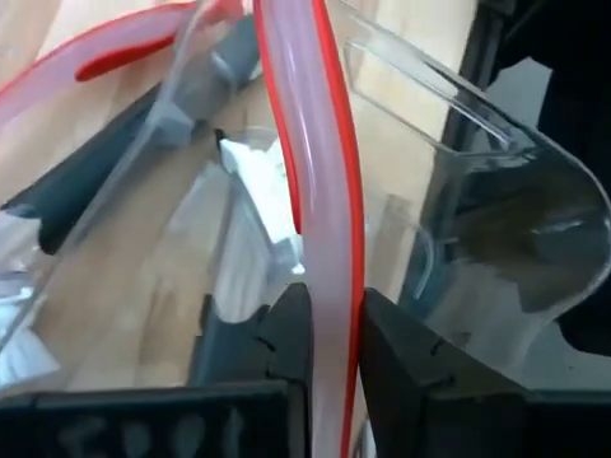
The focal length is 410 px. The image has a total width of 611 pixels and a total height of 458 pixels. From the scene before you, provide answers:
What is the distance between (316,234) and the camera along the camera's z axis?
9.6 centimetres

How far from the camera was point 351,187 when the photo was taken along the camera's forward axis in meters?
0.096

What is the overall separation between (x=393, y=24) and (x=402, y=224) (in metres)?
0.146

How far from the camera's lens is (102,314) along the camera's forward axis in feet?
0.765

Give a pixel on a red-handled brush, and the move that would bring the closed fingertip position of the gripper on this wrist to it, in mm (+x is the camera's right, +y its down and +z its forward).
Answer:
(317,152), offset (-6, -38, -15)

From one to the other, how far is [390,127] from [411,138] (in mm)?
17

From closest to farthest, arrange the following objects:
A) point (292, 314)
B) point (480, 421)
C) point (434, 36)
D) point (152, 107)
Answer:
point (480, 421)
point (292, 314)
point (152, 107)
point (434, 36)

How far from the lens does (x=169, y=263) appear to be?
0.807ft

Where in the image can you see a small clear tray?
(527,191)

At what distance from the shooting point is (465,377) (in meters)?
0.062

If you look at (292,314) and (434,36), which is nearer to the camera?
(292,314)

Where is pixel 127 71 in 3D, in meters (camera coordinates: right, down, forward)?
(-0.111, -0.098, 0.255)

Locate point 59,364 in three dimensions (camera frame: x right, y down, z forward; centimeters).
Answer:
(-13.7, 7.5, 22.4)

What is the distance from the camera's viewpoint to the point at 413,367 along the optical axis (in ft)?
0.218

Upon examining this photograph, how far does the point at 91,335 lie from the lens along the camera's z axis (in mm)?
231

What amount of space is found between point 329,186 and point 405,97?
0.220 metres

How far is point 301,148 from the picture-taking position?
0.313 feet

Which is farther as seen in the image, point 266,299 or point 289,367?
point 266,299

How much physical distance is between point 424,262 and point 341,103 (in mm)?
199
